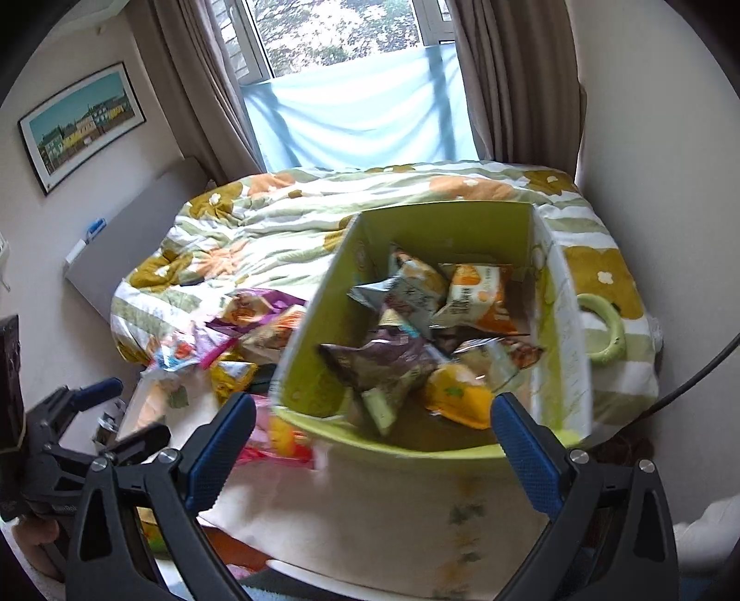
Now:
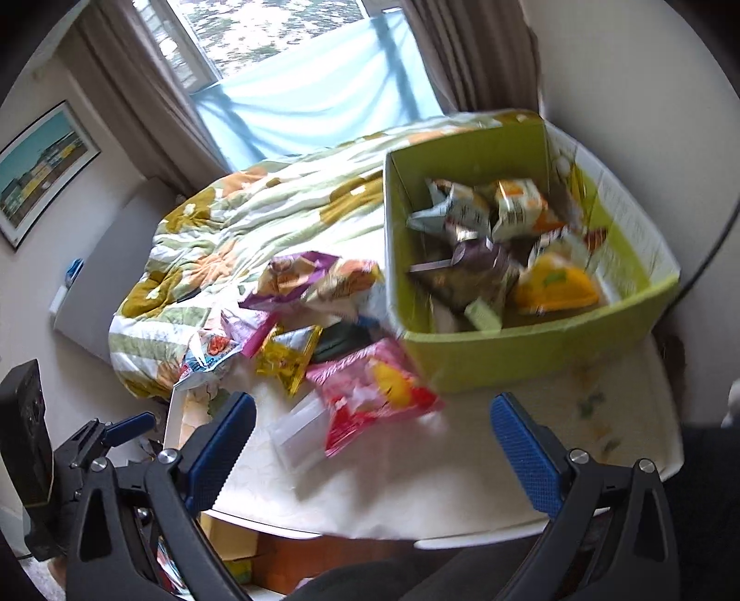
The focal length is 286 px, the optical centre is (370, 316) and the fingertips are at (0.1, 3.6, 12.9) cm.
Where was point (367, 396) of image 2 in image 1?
[260, 437]
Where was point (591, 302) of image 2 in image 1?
[482, 428]
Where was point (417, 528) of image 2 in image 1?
[278, 550]
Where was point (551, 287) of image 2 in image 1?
[452, 398]
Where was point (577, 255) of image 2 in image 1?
[497, 370]
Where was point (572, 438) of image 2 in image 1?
[433, 536]
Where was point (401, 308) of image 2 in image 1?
[288, 383]
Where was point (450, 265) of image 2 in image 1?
[357, 351]
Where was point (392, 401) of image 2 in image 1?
[278, 448]
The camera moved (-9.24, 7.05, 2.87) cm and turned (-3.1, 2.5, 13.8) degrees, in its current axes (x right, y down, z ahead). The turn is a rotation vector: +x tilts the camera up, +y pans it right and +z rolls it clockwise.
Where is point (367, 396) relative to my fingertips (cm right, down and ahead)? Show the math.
Match in image 1: (260, 437)
Lens distortion: too large to triangulate
Depth ≈ 23.5 cm
Right of the camera ≈ -0.3 cm
Down from the camera ≈ 6.8 cm
Offset = (right, down, depth) - fingertips = (-0.3, 6.8, 23.5) - (0.1, 3.6, 12.9) = (-0.4, 3.2, 10.6) cm
Between the fingers? no
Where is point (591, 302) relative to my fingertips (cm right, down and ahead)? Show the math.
Match in image 1: (482, 428)
Lens distortion: too large to triangulate
Depth ≈ 20.7 cm
Right of the camera ≈ 20.6 cm
Down from the camera ≈ -1.3 cm
Offset = (right, down, depth) - fingertips = (20.6, -1.3, 20.7) - (0.1, 3.6, 12.9) = (20.5, -4.9, 7.8) cm
Between the fingers? no
